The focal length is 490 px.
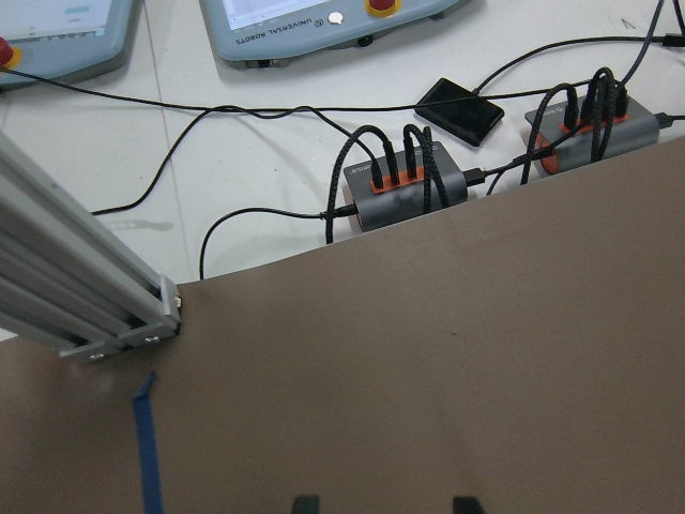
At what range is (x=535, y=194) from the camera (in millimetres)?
325

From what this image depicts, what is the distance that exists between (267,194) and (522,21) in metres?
0.329

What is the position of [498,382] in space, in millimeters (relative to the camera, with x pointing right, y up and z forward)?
(87, -72, 279)

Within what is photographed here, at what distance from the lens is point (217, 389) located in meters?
0.290

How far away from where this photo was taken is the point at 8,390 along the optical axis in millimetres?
299

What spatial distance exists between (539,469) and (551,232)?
0.140 metres

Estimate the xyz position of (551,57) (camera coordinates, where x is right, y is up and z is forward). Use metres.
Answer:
(0.211, 0.201, 0.502)

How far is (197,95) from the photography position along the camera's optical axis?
523 mm

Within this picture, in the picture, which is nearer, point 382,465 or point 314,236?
point 382,465

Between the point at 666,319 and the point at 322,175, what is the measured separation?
0.298 m

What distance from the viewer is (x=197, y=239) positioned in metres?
0.452

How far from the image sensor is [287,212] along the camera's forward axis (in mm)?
445

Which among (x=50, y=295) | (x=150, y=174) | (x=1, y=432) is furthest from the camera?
(x=150, y=174)

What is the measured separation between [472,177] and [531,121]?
8.3cm

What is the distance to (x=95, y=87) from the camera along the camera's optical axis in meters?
0.540

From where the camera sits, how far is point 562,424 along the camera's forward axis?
0.878 feet

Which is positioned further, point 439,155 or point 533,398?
point 439,155

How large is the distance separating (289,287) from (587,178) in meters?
0.208

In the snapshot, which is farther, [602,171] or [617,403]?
[602,171]

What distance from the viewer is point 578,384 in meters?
0.275

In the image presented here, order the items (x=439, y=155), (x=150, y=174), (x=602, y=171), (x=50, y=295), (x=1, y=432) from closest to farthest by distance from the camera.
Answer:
(x=50, y=295) → (x=1, y=432) → (x=602, y=171) → (x=439, y=155) → (x=150, y=174)

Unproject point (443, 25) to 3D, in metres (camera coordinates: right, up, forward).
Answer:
(0.107, 0.247, 0.531)

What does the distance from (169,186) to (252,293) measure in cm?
22.2
